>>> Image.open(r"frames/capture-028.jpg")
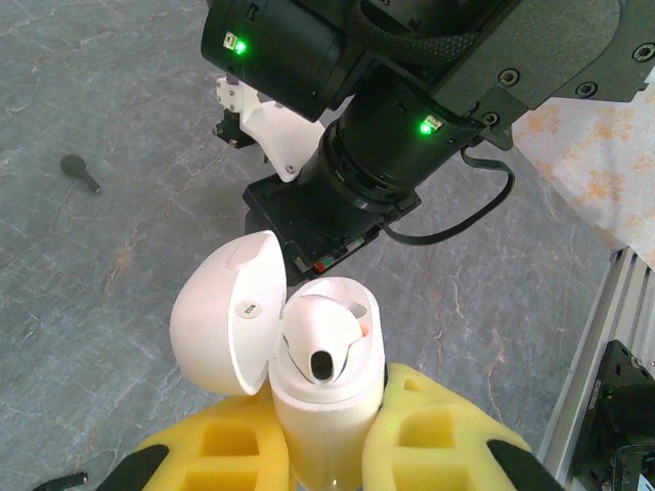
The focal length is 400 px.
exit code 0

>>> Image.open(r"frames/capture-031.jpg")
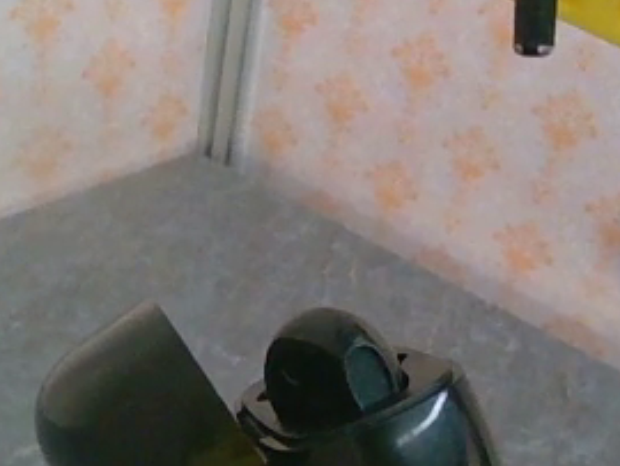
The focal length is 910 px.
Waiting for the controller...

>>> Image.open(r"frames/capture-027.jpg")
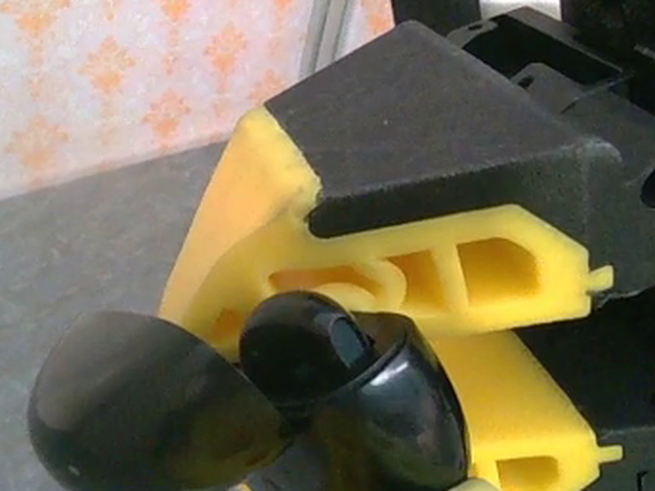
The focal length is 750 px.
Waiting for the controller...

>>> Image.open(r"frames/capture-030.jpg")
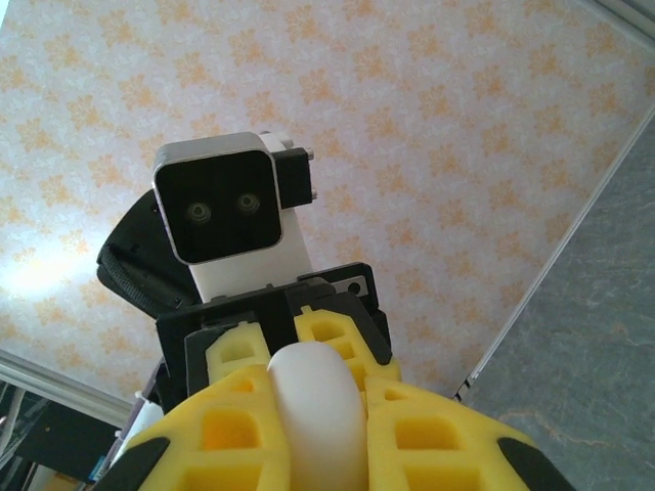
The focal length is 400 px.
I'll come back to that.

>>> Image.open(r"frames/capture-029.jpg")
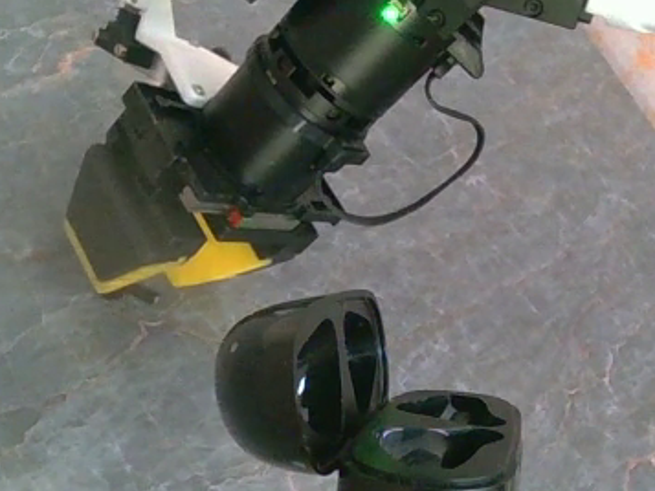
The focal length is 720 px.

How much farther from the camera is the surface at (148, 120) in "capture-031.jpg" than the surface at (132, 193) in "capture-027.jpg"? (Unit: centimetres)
16.4 centimeters
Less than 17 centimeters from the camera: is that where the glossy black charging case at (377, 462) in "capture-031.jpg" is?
Yes
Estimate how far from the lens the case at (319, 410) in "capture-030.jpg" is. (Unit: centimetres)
7.2 centimeters
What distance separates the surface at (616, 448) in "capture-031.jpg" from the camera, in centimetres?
62.5 centimeters
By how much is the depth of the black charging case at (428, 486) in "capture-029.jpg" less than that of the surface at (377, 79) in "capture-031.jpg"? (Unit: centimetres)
75.5 centimeters
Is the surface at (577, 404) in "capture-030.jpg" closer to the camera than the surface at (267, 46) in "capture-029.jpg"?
No
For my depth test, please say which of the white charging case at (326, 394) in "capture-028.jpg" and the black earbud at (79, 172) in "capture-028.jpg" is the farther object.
The black earbud
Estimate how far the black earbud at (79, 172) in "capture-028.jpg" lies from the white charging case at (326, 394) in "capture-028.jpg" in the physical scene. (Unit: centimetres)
30.1 centimeters
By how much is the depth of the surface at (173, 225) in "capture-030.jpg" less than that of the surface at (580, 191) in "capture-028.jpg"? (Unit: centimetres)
49.7 centimeters
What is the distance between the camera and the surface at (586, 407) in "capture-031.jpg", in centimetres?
66.1 centimeters
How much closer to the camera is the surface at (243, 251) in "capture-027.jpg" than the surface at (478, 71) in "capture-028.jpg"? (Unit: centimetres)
3.4 centimeters
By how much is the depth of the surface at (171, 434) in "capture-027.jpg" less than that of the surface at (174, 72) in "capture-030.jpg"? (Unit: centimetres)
55.5 centimeters
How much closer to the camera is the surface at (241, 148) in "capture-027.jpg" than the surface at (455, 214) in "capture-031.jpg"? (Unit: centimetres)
71.4 centimeters
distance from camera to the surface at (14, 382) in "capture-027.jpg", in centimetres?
50.1 centimeters
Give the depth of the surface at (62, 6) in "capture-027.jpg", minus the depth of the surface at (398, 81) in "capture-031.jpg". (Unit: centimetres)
-18.4 centimeters
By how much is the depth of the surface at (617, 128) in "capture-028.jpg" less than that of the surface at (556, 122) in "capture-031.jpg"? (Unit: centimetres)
16.4 centimeters
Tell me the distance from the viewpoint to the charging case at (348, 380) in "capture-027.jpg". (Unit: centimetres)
8.2 centimeters
